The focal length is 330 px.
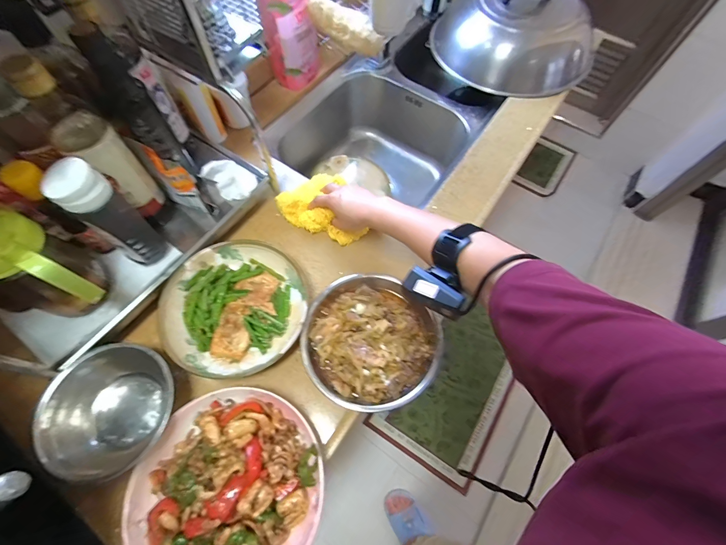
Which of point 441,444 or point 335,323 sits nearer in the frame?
point 335,323

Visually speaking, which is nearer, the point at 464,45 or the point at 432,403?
the point at 464,45

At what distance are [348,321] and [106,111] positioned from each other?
0.409 m

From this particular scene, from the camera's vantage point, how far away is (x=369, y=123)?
86.6 cm

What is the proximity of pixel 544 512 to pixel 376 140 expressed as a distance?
0.855 metres

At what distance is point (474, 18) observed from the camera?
703 mm

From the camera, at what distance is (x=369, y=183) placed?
2.732 feet

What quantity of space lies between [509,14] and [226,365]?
0.861m

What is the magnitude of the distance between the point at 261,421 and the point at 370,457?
0.811 meters

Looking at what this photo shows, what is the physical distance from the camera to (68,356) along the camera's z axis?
0.418 metres

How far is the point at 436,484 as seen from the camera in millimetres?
1033

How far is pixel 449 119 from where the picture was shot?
745 millimetres

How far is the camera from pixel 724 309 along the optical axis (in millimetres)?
1687

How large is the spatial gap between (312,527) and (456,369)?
936mm

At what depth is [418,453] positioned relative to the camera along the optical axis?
1.081 metres

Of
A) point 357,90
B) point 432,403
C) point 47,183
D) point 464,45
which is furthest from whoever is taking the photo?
point 432,403

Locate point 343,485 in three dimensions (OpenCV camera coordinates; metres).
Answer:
(-0.060, 0.671, 1.034)

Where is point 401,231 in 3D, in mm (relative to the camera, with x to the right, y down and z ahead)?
(48, -52, 411)

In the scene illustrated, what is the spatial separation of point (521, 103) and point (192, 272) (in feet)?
2.377

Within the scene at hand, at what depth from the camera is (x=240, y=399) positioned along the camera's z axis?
422 mm

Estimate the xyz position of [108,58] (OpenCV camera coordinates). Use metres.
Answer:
(-0.277, -0.233, 0.356)

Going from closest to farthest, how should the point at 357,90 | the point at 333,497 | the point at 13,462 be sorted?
the point at 13,462
the point at 357,90
the point at 333,497

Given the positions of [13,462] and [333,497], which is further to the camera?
[333,497]
